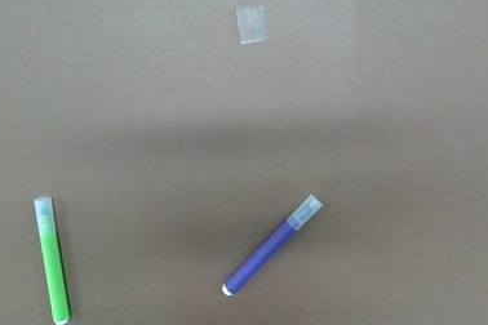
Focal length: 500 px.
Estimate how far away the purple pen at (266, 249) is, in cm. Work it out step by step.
True span: about 13.3 cm
Edge pixels: (224, 293), (317, 198)
Span in the image = sqrt((317 - 224)^2 + (293 - 198)^2) = 133 px
Distance = focal length * true span / span in the image = 500 * 13.3 / 133 = 50.0 cm
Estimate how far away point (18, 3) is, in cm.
42.9
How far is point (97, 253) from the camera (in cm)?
49.2
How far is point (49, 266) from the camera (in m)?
0.487
